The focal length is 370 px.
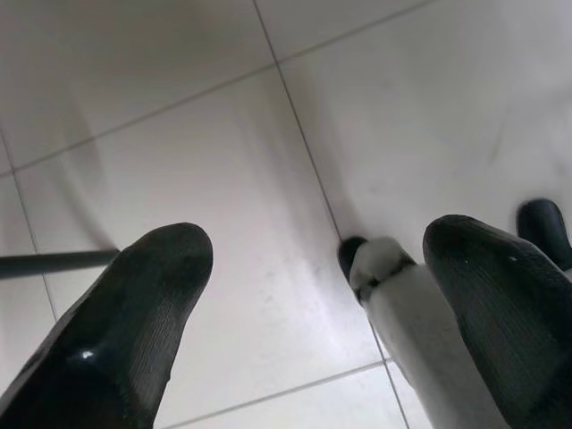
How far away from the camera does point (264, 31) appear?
63.1 cm

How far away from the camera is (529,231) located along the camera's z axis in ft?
1.921

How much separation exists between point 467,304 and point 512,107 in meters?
0.649

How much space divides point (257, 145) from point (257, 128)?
0.097 feet

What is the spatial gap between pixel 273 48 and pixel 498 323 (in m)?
0.643

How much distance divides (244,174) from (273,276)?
182 mm

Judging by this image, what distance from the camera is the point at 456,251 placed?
0.086 m

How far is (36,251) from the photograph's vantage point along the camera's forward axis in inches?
26.47

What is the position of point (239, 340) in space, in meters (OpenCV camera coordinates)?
(-0.086, 0.217, 0.630)

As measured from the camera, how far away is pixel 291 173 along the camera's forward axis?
621 mm

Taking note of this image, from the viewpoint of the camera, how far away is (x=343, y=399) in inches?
24.19

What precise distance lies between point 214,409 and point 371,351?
29.2 centimetres

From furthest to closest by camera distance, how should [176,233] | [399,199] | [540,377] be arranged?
1. [399,199]
2. [176,233]
3. [540,377]

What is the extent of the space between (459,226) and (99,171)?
0.716 m

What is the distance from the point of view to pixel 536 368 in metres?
0.061

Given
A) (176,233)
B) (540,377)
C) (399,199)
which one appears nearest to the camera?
(540,377)

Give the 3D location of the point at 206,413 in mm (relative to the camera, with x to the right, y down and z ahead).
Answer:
(-146, 348, 634)

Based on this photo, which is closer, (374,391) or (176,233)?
(176,233)

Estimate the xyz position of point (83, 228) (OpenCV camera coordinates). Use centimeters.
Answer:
(-37.9, 2.5, 66.6)

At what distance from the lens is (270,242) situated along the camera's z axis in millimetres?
627

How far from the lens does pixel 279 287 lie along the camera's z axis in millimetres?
626

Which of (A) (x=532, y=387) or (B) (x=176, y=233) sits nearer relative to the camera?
(A) (x=532, y=387)

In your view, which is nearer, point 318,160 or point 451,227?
point 451,227
